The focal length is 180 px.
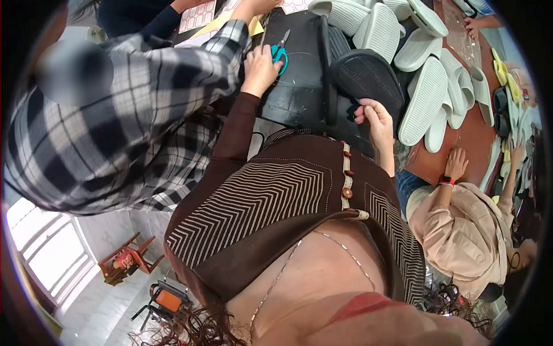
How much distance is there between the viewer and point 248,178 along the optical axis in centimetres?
21.2

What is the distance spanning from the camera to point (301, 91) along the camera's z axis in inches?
17.21

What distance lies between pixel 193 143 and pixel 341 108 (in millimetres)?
398

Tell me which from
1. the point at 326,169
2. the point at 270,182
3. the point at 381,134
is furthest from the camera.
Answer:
the point at 381,134

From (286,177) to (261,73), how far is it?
0.836ft

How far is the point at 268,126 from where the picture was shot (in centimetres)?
130.4

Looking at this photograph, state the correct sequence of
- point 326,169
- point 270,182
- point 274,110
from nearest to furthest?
1. point 270,182
2. point 326,169
3. point 274,110

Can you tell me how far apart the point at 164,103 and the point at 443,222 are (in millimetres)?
693

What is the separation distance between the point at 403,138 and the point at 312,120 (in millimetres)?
279

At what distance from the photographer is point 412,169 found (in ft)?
1.534

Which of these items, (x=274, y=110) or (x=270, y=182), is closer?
(x=270, y=182)

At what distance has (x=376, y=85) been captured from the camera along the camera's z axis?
0.993ft

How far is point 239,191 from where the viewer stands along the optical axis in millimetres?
194

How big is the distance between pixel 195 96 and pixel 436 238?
0.701 metres

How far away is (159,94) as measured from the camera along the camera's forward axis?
0.461ft

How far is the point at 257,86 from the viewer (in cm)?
34.1

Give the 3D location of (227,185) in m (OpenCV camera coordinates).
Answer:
(-0.058, 0.012, 0.203)

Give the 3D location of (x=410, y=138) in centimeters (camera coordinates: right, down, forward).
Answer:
(39.6, -10.8, 40.8)

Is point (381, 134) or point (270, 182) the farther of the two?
point (381, 134)

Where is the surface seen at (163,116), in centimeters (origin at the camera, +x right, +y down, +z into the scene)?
(-12.9, -6.7, 16.3)

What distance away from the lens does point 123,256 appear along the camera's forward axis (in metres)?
1.596

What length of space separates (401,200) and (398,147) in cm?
38.9
